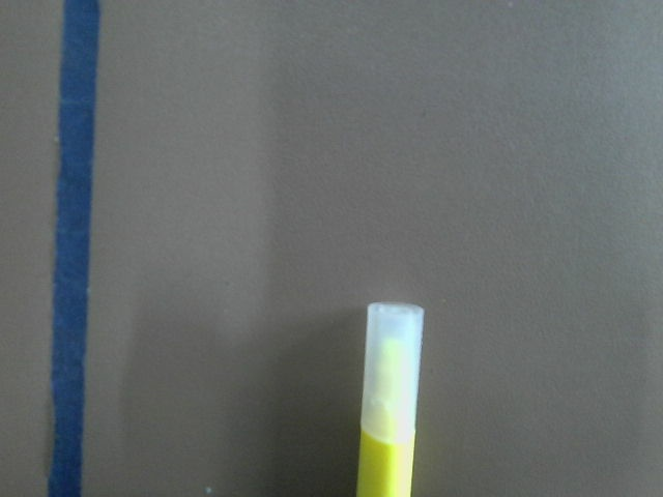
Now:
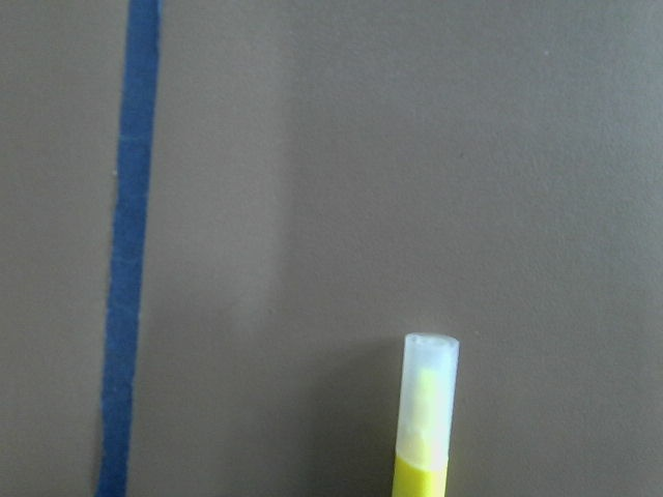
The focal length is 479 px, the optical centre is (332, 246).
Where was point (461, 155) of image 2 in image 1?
[423, 114]
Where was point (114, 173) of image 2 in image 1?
[56, 139]
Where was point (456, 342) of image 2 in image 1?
[420, 309]
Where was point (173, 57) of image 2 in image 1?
[115, 14]
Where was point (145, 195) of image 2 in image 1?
[90, 162]
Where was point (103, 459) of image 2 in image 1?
[55, 442]
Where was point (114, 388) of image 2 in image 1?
[65, 368]
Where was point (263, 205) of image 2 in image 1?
[216, 171]
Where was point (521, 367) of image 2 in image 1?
[490, 335]
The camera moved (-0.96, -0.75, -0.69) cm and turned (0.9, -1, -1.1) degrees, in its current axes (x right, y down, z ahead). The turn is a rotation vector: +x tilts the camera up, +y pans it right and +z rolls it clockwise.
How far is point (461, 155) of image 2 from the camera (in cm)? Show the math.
Match in image 1: (423, 114)
Lens distortion: small
Corrected for the turn = (423, 114) rotated by (-0.9, 1, 1.1) degrees = (434, 123)
Disparity in y = 123 - 155 = -32 px
Pixels from centre = 123 - 246 = -123 px
Depth = (focal length * move down - pixels from centre * move ahead) / disparity = (479 * (-0.75) - (-123) * (-0.69)) / (-32) = (-359.25 - 84.87) / (-32) = -444.12 / (-32) = 13.9 cm
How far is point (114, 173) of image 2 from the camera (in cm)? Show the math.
Match in image 1: (56, 139)
Lens distortion: small
Corrected for the turn = (56, 139) rotated by (-0.9, 1, 1.1) degrees = (70, 143)
Disparity in x = 70 - 114 = -44 px
Pixels from centre = 70 - 332 = -262 px
Depth = (focal length * move right - pixels from centre * move ahead) / disparity = (479 * (-0.96) - (-262) * (-0.69)) / (-44) = (-459.84 - 180.78) / (-44) = -640.62 / (-44) = 14.6 cm
